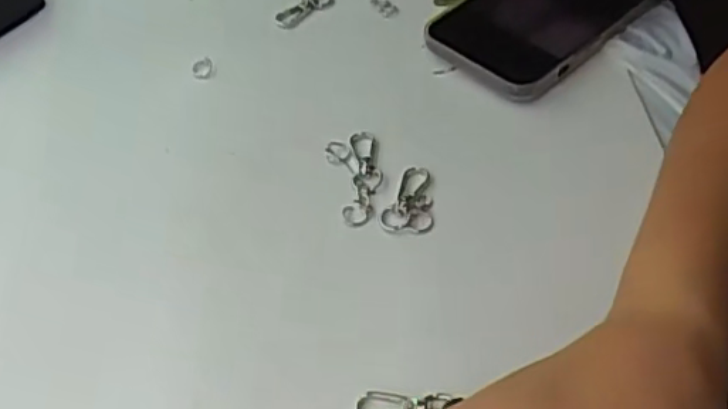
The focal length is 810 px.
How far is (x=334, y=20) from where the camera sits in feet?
1.628

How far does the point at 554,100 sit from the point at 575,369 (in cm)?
25.4

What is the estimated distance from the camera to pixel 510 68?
16.37 inches

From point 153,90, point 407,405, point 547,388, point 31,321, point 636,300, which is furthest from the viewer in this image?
point 153,90

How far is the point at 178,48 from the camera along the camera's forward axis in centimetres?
47.6

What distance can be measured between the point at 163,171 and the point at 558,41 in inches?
8.73

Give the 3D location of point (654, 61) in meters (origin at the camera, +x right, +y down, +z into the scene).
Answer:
(0.157, -0.077, 0.424)

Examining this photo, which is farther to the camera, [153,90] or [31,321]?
[153,90]

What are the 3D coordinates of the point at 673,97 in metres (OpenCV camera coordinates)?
(0.162, -0.056, 0.412)

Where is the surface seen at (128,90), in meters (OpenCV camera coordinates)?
(-0.130, -0.063, 0.458)

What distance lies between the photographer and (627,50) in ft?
1.418

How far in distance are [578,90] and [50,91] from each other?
29.4cm

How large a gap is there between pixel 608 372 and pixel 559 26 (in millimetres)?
288

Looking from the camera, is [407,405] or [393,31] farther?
[393,31]

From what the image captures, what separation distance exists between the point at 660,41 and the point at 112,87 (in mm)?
306

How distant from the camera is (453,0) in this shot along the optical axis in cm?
47.6

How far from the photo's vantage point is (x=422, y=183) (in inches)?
15.38

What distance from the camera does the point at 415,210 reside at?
0.379 m

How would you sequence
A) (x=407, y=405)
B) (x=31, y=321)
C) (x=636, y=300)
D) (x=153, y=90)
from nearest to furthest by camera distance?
(x=636, y=300) < (x=407, y=405) < (x=31, y=321) < (x=153, y=90)

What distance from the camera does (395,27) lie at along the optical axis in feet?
1.582

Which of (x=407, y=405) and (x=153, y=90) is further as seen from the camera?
(x=153, y=90)

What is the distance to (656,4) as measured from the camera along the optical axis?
1.500 ft

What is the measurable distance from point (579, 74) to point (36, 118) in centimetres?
29.8
